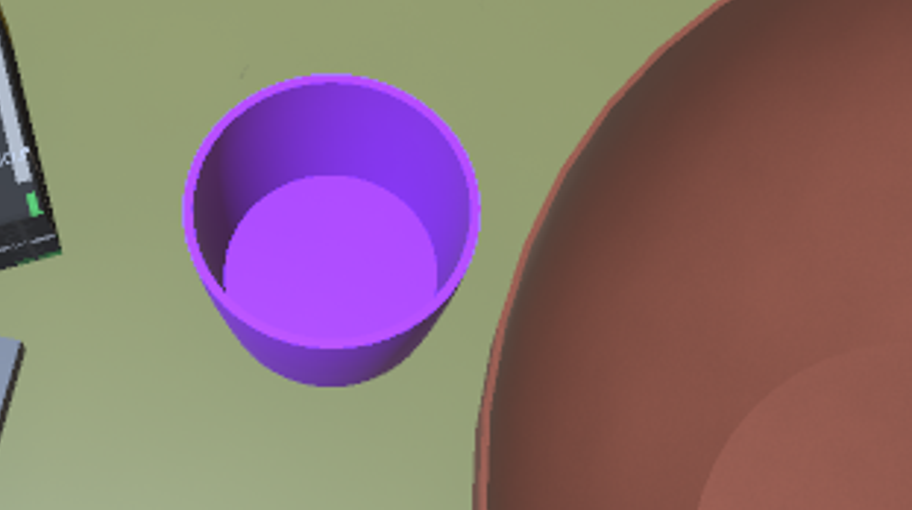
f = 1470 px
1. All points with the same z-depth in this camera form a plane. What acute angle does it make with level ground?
21°
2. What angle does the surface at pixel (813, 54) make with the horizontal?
76°
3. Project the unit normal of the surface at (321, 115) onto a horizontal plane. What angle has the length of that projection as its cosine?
5°
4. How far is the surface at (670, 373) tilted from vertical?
51°
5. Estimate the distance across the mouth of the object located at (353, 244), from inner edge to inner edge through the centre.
50 mm
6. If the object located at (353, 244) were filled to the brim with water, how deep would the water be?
35 mm
